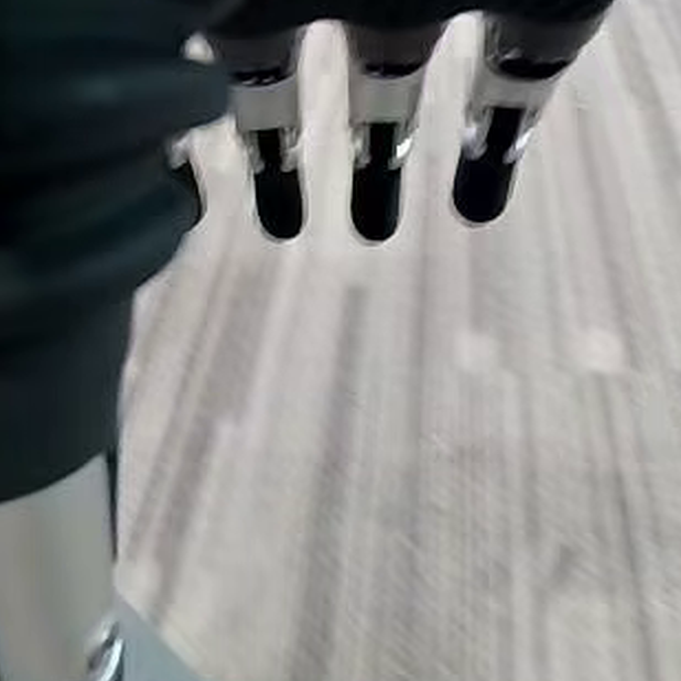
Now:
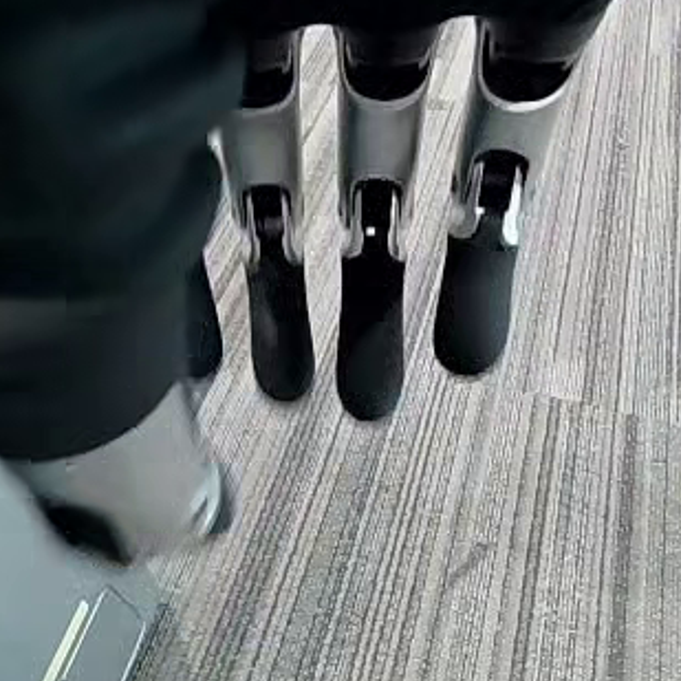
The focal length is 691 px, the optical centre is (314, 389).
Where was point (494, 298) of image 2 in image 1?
moved
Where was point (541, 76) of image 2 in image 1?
on the gripper
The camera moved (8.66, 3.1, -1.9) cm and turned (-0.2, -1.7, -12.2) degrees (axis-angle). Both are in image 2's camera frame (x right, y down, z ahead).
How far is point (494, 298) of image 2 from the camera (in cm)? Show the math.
Match in image 1: it moved, so can't triangulate
Depth ≈ 14.7 cm
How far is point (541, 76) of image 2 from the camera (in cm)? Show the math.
Match in image 1: it moves with the camera, so can't triangulate
Depth ≈ 11.0 cm
